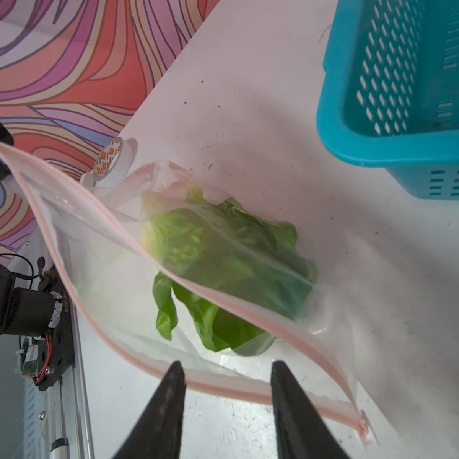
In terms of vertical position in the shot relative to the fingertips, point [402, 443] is further down.
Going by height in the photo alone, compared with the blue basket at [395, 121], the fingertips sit lower.
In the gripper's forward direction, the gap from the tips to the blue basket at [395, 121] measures 6 in.
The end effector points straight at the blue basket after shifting 5 in to the right and 3 in up.
